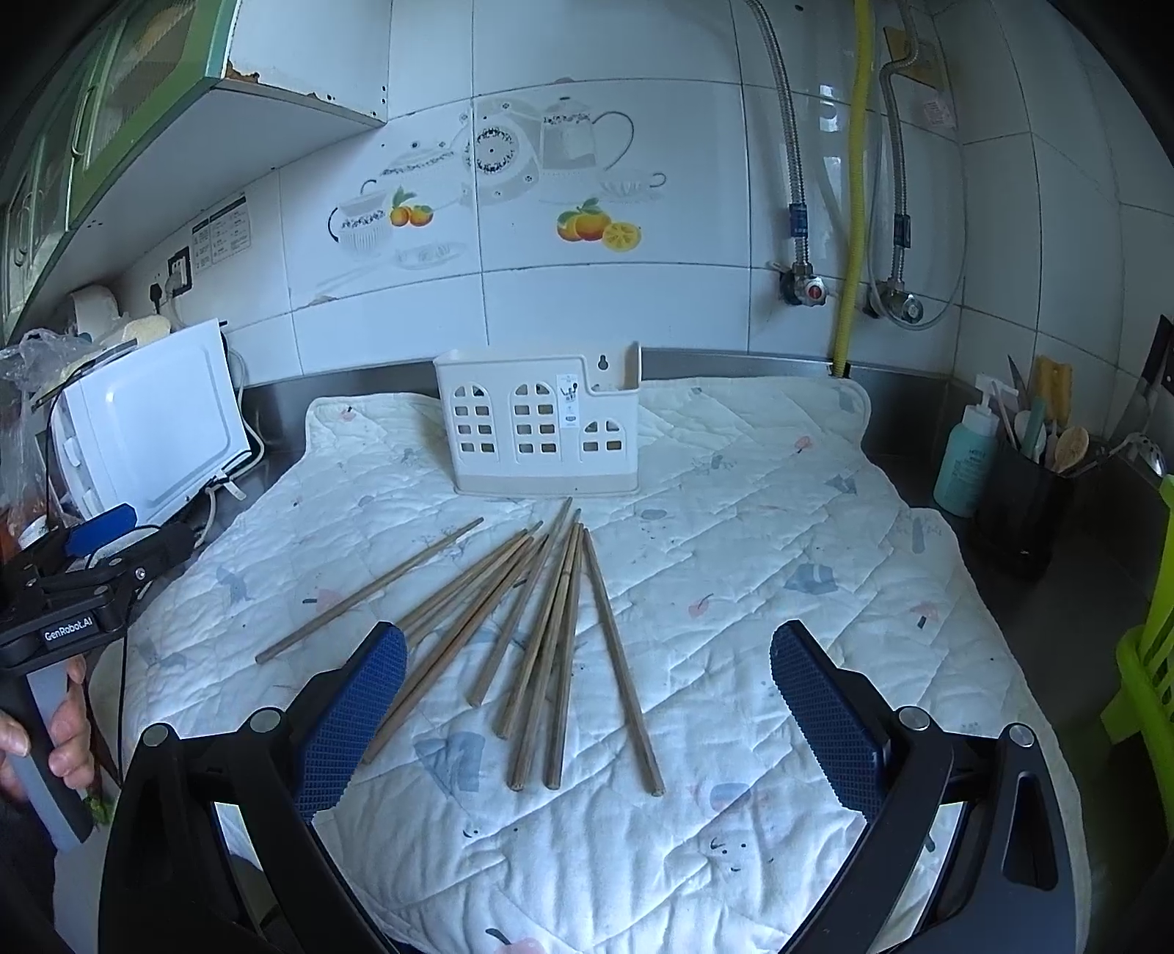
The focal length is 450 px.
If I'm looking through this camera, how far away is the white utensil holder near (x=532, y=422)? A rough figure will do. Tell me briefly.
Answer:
About 0.41 m from the camera.
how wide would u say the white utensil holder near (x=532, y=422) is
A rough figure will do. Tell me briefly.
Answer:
The white utensil holder near (x=532, y=422): about 0.19 m.
